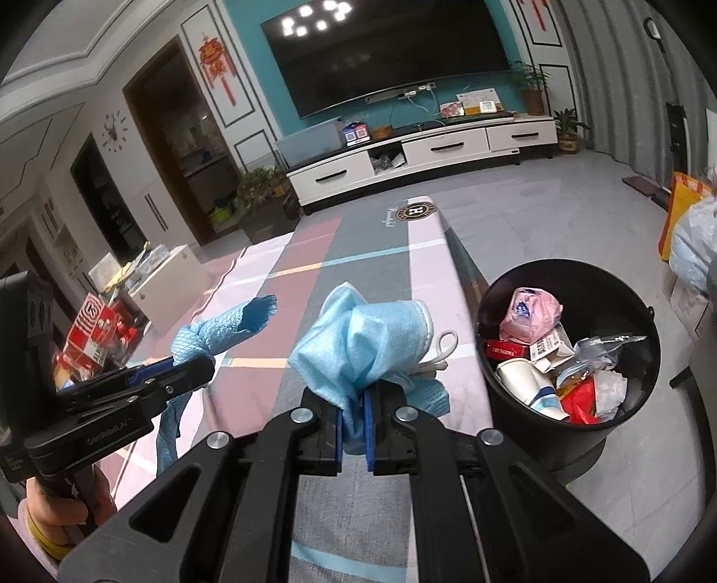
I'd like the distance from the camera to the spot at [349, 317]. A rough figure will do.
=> 10 cm
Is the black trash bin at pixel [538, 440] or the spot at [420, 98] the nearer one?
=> The black trash bin at pixel [538, 440]
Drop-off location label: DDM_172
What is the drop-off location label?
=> The drop-off location label is DDM_172.
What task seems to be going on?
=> Clearing trash off a table
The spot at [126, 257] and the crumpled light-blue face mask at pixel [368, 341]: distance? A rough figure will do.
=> 453 cm
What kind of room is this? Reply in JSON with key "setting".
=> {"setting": "living room"}
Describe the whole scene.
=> A gripper holds a crumpled light-blue face mask over a table with a striped cloth, while another gripper at the left holds a piece of blue fabric. An open black bin with trash in it stands to the right of the table. Behind are a large wall-mounted TV, a white cabinet and some potted plants.
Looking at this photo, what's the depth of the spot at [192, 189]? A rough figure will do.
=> 278 cm
